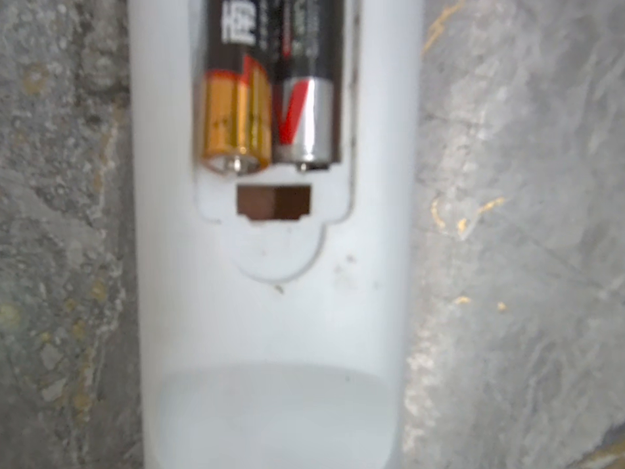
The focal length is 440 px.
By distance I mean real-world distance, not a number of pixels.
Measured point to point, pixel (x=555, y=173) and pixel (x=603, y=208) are 0.012 metres apart.
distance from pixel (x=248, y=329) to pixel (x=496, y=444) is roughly 0.063 metres
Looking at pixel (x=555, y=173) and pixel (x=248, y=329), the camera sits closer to pixel (x=248, y=329).
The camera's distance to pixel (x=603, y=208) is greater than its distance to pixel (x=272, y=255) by 0.026 metres.
